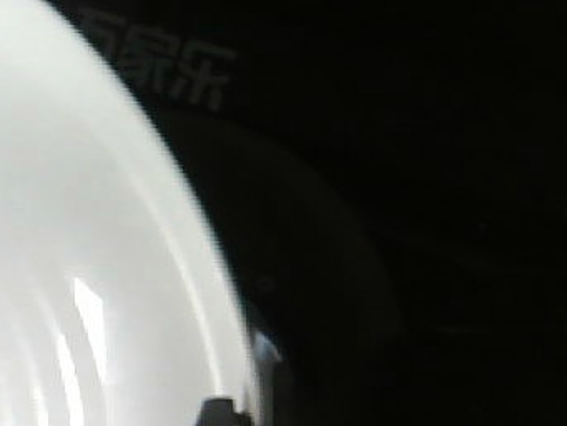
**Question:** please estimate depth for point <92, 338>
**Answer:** From the viewpoint of this photo, point <92, 338> is 5.2 inches away.

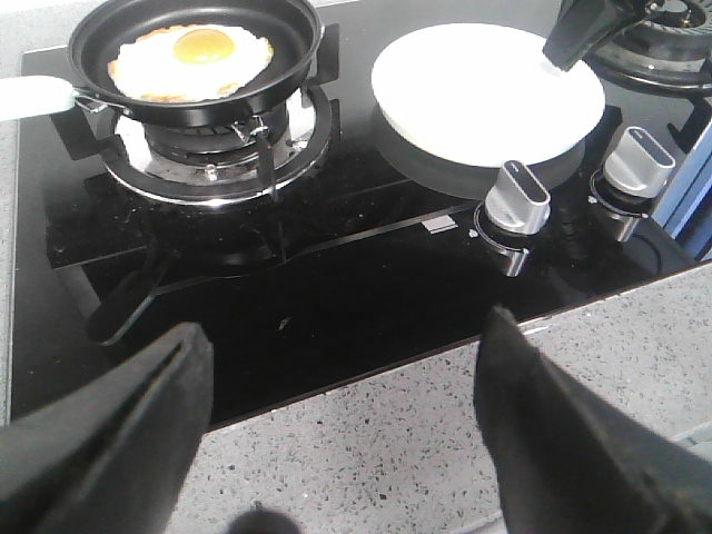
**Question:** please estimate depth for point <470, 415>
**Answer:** From the viewpoint of this photo, point <470, 415> is 11.3 inches away.

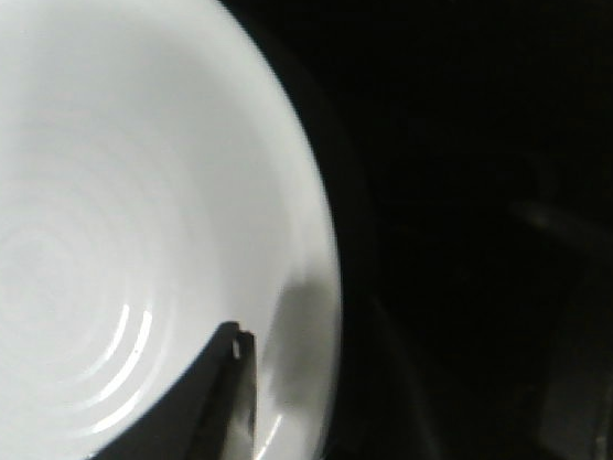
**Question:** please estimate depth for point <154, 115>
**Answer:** From the viewpoint of this photo, point <154, 115> is 5.3 inches away.

